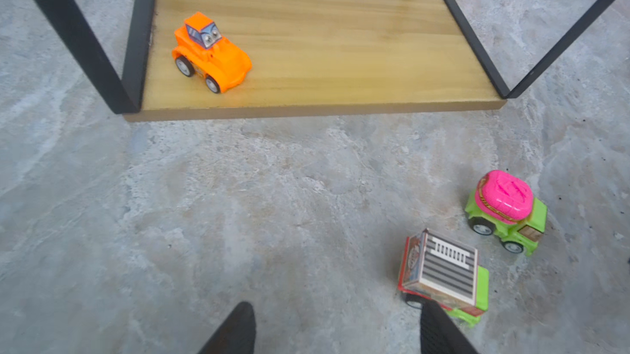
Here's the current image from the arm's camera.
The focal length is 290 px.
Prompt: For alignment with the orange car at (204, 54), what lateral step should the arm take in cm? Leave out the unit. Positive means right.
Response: -7.9

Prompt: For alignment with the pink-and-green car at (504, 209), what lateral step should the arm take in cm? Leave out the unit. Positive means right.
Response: 10.0

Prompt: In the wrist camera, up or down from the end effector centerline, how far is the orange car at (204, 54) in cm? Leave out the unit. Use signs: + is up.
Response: 5.6

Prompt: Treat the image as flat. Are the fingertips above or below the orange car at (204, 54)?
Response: below

